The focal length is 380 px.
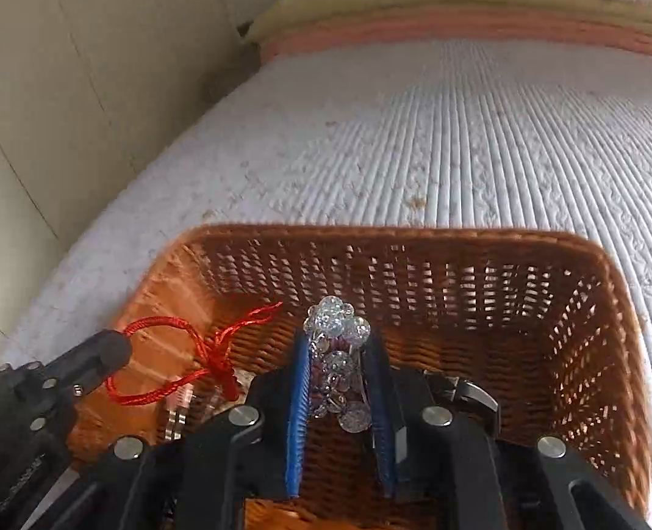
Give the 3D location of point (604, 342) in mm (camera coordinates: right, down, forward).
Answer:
(128, 37, 137)

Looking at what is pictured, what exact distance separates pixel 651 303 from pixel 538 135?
252mm

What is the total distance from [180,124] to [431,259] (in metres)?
1.518

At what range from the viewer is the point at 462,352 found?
20.6cm

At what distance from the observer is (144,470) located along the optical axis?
2.47 inches

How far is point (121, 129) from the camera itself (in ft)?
3.784

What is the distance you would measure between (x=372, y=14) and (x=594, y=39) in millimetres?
572

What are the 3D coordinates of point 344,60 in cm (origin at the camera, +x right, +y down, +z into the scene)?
(3.8, -45.9, 75.7)

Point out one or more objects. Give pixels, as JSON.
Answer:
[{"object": "clear crystal bead bracelet", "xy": [336, 328]}]

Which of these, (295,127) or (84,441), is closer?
(84,441)

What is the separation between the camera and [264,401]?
0.090 metres

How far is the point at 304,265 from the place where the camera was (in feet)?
0.784

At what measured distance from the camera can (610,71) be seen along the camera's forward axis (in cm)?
49.3

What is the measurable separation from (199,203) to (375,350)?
1.201 ft

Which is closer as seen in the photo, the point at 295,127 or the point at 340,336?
the point at 340,336

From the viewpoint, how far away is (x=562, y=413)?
155 millimetres

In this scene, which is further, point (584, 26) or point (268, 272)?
point (584, 26)

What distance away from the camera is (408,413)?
0.263 ft
